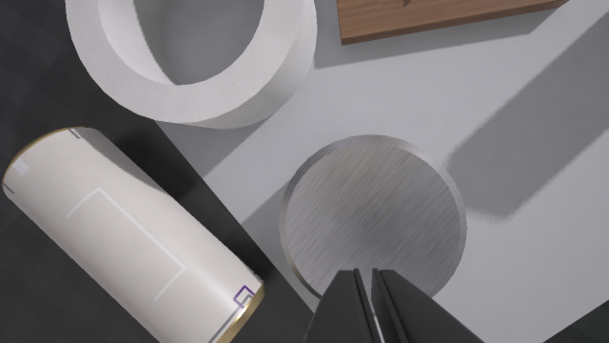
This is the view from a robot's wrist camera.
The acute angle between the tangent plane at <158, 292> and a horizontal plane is 11 degrees.
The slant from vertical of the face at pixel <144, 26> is 0 degrees.
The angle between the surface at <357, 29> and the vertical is 90 degrees.
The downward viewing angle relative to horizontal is 81 degrees.
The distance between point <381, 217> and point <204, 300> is 9 centimeters.
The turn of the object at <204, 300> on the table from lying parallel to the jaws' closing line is 41 degrees.
